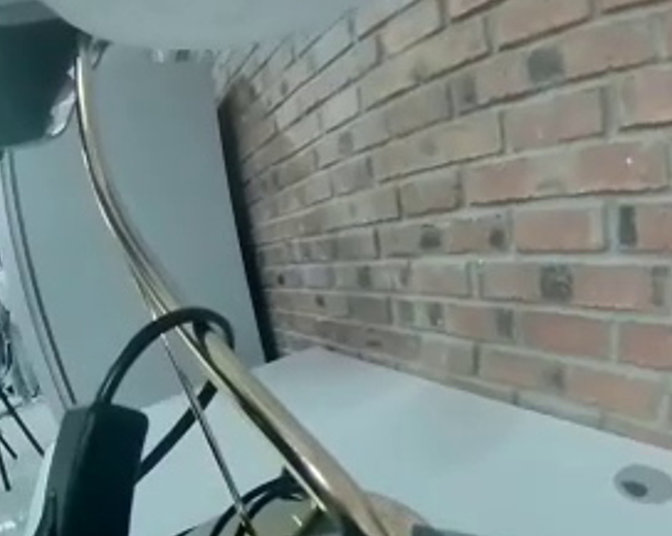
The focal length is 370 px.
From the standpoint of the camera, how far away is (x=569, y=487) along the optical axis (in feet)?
0.844

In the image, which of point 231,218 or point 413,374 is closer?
point 413,374

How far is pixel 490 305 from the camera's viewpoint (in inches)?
17.72

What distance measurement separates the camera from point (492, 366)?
18.03 inches

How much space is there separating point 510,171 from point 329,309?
49.3 cm

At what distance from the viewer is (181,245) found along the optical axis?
899mm

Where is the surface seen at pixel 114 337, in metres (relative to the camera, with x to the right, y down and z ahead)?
(-0.507, 0.138, 0.802)

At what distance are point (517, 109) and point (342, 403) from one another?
0.463m

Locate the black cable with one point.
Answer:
[139,347]

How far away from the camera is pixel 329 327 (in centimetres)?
81.2

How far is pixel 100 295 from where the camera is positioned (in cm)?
79.0

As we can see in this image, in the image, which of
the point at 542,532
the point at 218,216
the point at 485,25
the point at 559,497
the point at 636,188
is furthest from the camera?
the point at 218,216

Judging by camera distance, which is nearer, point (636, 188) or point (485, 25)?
point (636, 188)

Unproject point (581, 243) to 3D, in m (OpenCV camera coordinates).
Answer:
(0.250, -0.035, 0.339)

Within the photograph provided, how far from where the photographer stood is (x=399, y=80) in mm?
521

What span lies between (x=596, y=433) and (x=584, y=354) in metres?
0.093

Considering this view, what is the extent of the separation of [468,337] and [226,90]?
0.980m

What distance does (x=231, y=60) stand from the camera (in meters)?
1.013
